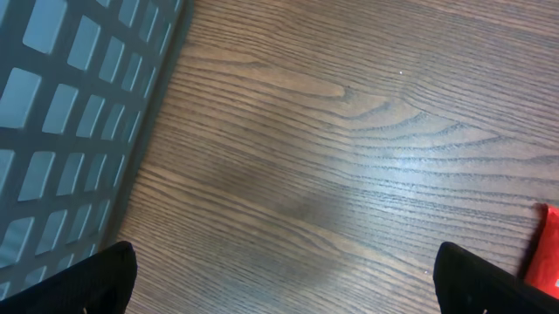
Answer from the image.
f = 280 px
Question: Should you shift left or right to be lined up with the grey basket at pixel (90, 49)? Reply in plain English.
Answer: The grey basket lies to the gripper's left.

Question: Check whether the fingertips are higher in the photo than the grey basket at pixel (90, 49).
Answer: No.

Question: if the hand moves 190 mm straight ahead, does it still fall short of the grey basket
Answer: No.

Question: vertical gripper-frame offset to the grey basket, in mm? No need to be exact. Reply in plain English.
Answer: The TCP, moving up or down in the tool frame to center on the grey basket, needs to go 58 mm up.

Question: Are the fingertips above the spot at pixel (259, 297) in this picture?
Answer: Yes.

